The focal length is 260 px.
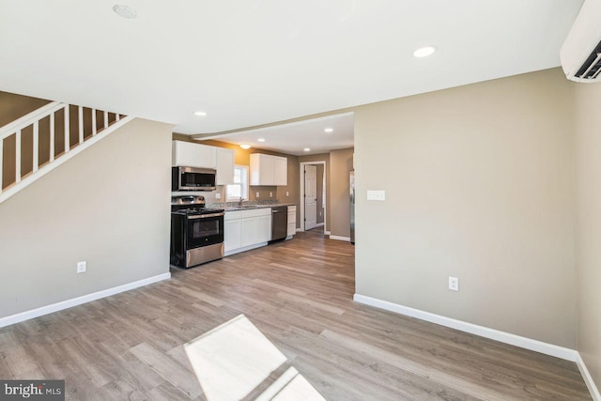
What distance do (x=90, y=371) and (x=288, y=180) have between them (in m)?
6.12

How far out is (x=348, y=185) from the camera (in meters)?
6.46

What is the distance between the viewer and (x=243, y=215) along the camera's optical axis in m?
5.28

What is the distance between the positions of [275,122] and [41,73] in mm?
2471

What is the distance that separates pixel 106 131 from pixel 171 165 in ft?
3.33

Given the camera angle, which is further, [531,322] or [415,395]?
[531,322]

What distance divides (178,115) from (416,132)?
2.97 meters

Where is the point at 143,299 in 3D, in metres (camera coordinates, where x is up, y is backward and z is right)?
(-1.19, -3.09, -1.90)

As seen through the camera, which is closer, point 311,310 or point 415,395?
point 415,395

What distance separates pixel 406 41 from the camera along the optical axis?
1708 mm

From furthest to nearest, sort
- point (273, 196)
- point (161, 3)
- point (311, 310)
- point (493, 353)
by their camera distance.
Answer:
1. point (273, 196)
2. point (311, 310)
3. point (493, 353)
4. point (161, 3)

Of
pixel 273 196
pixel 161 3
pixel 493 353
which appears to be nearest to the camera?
pixel 161 3

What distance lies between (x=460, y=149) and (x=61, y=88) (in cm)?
387

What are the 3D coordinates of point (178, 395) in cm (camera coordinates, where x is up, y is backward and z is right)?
(-126, -164, -78)

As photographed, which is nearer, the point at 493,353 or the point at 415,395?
the point at 415,395

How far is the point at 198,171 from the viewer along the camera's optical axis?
4.63 metres

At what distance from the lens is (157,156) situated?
12.1 ft

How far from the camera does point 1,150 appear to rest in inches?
93.0

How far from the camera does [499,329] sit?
7.38 feet

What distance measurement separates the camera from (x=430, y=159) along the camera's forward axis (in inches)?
101

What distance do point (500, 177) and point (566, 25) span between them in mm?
1115

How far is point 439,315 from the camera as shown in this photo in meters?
2.53

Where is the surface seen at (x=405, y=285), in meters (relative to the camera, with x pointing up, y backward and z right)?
(-0.90, -2.72, 1.12)
